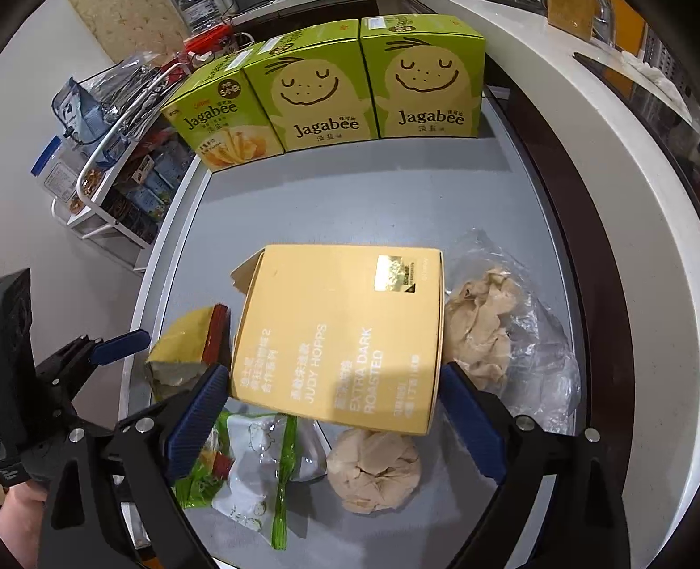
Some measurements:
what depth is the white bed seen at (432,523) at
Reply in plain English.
This image doesn't seem to have a white bed in it.
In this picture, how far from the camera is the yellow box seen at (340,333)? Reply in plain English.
The photo places the yellow box seen at (340,333) at a depth of 10.2 cm.
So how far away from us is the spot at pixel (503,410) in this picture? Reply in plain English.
The distance between the camera and the spot at pixel (503,410) comes out to 7.3 cm.
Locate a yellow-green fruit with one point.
I can't tell, because I don't see any yellow-green fruit.
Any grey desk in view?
yes
